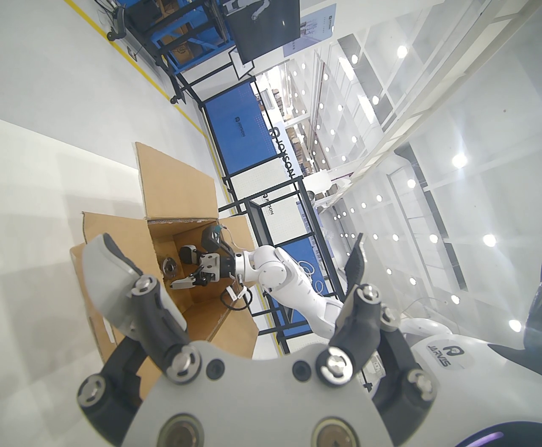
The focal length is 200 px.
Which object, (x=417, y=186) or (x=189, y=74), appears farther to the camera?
(x=417, y=186)

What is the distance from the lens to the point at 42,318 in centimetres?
25.2

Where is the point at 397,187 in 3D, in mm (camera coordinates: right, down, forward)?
(3472, -989, 4976)

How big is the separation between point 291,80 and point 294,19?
3231 mm

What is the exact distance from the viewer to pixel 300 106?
17.830ft

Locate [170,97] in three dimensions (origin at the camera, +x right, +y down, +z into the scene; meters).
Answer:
(-1.119, -1.632, 2.473)

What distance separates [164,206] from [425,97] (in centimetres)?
491.2

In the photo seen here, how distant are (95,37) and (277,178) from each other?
2.566m

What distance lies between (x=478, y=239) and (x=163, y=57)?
6.033 meters

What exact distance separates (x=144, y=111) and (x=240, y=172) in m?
1.718

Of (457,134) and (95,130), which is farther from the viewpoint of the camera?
(457,134)

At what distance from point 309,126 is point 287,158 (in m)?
3.064

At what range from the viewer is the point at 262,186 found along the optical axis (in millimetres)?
3327

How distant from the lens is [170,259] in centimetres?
54.5

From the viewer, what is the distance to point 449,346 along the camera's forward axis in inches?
14.49

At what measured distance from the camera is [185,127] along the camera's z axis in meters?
2.649

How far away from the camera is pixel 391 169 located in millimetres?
4956

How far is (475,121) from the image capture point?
3.188m

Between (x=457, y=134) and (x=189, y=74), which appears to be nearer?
(x=189, y=74)

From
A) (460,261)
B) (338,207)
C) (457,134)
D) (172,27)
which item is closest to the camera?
(172,27)

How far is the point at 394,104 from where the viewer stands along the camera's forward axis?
4029 mm

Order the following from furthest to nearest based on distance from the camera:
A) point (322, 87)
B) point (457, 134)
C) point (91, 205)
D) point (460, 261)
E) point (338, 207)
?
point (338, 207), point (322, 87), point (460, 261), point (457, 134), point (91, 205)

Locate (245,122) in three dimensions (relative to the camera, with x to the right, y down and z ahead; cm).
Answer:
(-22.9, -175.4, 335.3)
